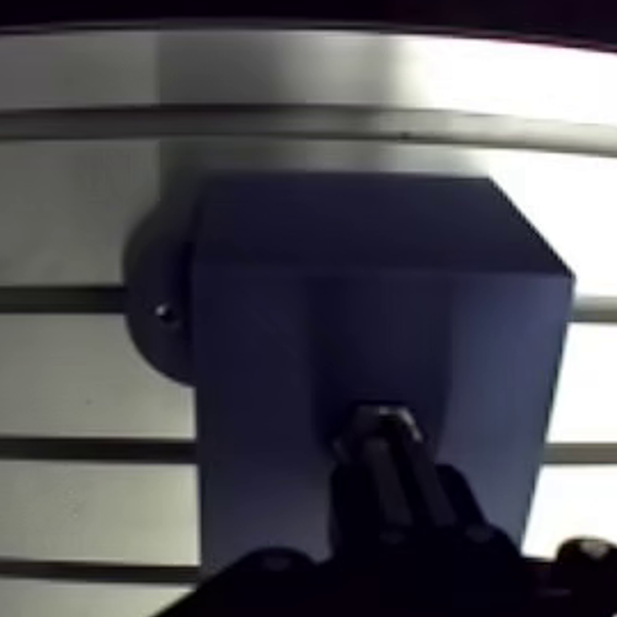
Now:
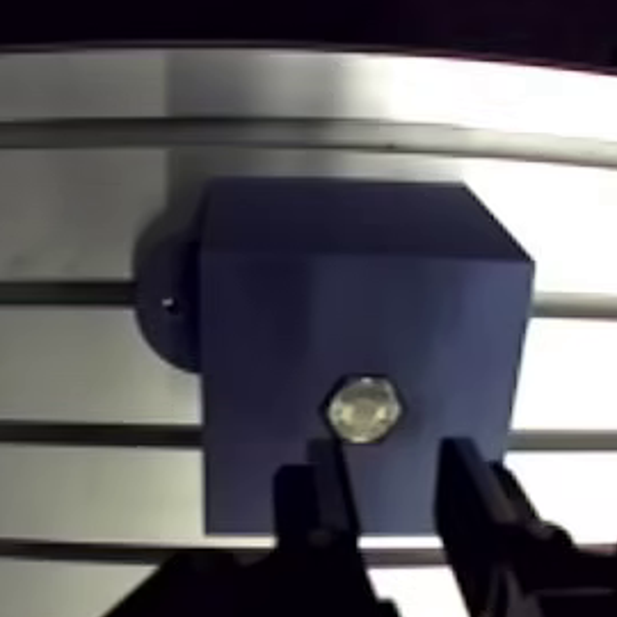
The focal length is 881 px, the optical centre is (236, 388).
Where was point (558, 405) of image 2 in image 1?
[595, 415]
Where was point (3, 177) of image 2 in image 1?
out of view
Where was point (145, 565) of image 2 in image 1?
[146, 584]
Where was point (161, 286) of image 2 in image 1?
[153, 292]
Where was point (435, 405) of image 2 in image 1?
[458, 434]
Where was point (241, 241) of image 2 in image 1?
[237, 251]
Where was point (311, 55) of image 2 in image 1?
[318, 35]
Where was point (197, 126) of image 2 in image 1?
[192, 115]
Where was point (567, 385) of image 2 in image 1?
[598, 394]
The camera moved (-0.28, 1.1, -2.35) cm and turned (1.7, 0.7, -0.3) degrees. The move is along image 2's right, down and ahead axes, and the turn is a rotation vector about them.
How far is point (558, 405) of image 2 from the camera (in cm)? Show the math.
Match in image 1: (595, 415)
Lens distortion: too large to triangulate
Depth by eye ≈ 28.0 cm
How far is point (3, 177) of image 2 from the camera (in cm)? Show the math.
Match in image 1: out of view, so can't triangulate
Depth by eye ≈ 24.7 cm
